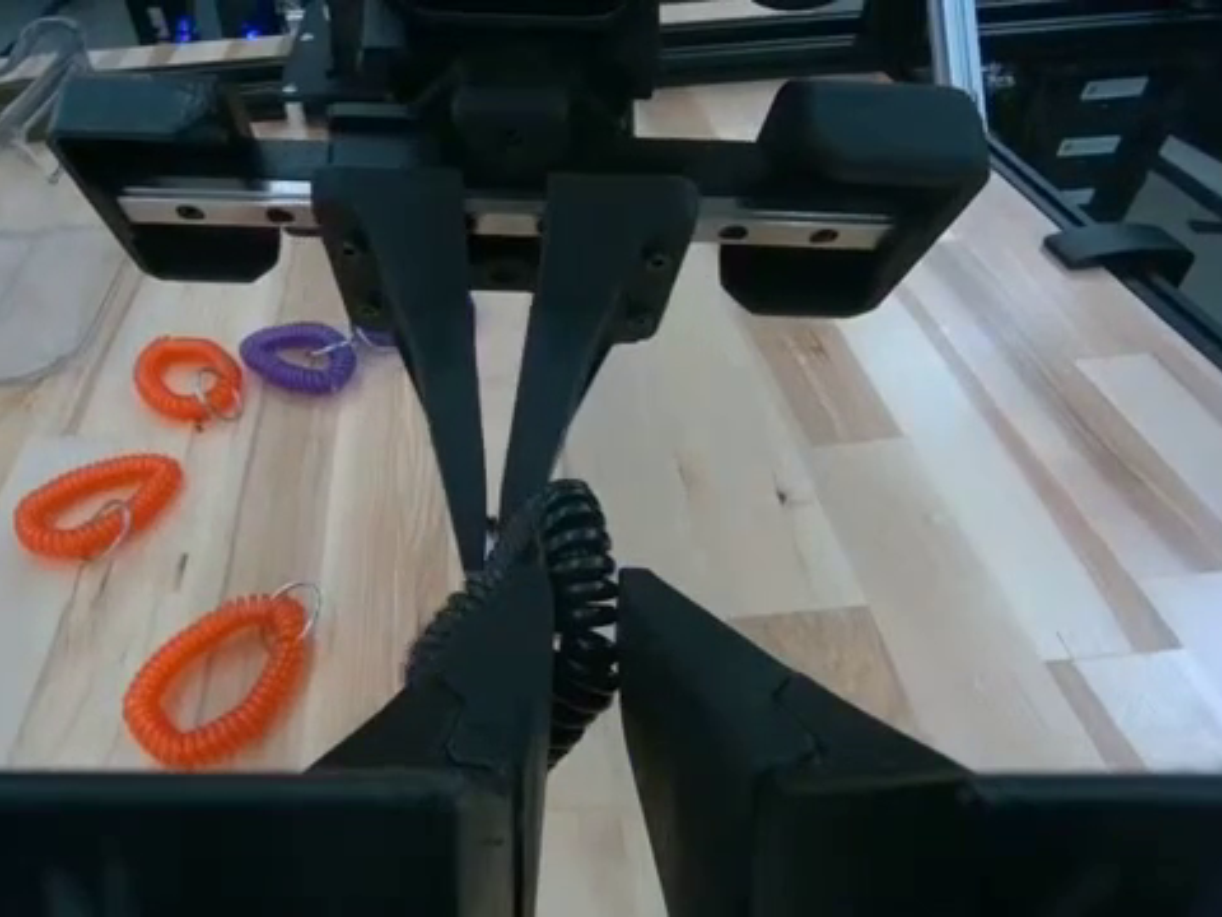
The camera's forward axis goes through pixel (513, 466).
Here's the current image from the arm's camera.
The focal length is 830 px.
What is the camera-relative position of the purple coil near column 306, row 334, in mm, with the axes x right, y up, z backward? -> (-96, 61, -383)
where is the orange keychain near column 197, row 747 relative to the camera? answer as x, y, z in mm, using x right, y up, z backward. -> (-92, -83, -241)
